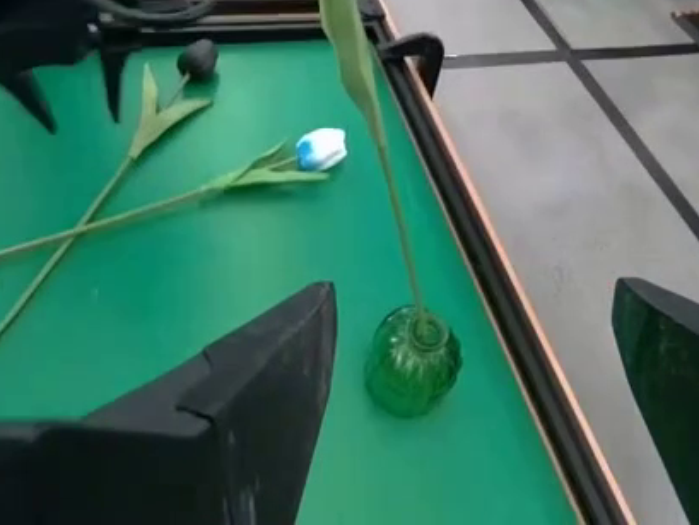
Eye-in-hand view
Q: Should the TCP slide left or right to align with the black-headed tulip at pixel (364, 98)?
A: left
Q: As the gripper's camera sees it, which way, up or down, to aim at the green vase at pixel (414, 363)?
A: down
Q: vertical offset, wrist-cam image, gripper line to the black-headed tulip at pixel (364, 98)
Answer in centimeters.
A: up by 0.9 cm
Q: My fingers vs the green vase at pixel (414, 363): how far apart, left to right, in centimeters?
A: left by 1.0 cm
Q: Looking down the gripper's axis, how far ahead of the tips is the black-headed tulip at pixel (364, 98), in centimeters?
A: approximately 19.9 cm
